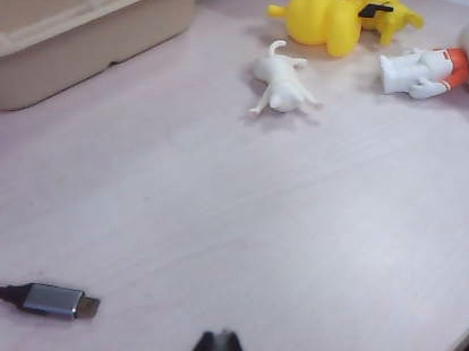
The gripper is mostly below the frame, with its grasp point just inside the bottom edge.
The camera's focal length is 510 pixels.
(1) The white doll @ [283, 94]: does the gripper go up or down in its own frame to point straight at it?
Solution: Down
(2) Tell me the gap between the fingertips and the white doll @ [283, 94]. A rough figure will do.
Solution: Roughly 22 centimetres
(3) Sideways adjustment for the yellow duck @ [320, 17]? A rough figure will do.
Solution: Right by 4 centimetres
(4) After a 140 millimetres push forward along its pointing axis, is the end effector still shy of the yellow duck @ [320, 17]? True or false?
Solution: True
